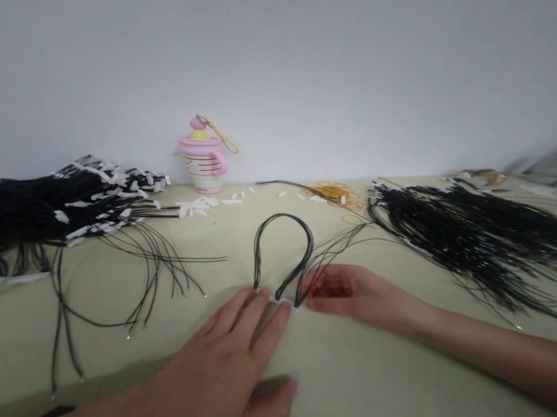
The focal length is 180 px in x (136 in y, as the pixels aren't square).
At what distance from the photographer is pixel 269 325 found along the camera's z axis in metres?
0.183

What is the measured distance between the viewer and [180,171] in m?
0.506

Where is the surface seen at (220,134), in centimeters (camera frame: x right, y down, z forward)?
(-12.9, -21.6, 39.3)

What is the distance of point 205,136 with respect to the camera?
1.296 ft

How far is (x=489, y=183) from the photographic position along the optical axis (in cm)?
71.5

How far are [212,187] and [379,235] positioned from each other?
401 millimetres

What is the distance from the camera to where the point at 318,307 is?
0.189 metres

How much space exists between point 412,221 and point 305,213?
23.3cm

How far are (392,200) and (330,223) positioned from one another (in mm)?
221

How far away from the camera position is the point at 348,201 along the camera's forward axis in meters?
0.500

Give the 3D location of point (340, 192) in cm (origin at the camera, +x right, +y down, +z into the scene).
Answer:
(17.8, -6.1, 54.8)

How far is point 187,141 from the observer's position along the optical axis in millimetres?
384

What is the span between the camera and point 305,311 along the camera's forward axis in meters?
0.217

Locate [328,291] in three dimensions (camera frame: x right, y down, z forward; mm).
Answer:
(61, 137, 232)

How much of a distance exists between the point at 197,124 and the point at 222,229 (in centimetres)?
28.9

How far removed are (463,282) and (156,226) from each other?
51.1 centimetres

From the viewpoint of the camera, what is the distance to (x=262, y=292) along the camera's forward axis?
22.2cm

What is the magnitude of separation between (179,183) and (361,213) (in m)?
0.500
